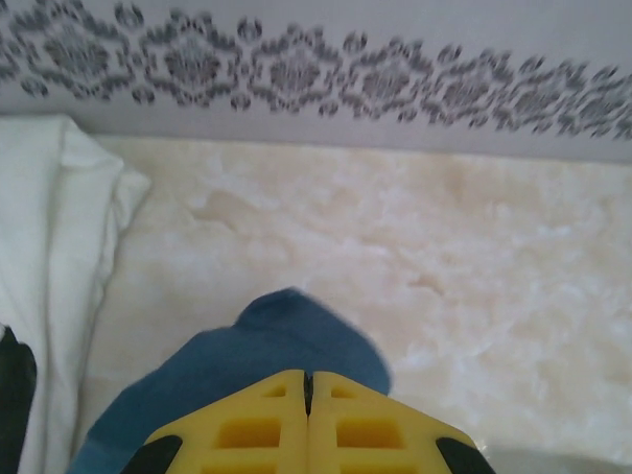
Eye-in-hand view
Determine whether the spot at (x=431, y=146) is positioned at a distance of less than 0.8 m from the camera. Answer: Yes
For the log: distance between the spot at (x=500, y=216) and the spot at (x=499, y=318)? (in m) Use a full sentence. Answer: The Euclidean distance from the spot at (x=500, y=216) to the spot at (x=499, y=318) measures 0.086 m.
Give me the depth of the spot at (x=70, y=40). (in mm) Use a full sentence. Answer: In this image, the depth of the spot at (x=70, y=40) is roughly 208 mm.
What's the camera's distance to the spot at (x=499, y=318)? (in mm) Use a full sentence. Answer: Seen from the camera, the spot at (x=499, y=318) lies at a depth of 305 mm.
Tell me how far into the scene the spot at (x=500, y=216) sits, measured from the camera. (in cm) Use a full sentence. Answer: The spot at (x=500, y=216) appears at a camera distance of 34.0 cm.
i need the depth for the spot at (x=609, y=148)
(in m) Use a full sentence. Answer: Seen from the camera, the spot at (x=609, y=148) lies at a depth of 0.374 m.
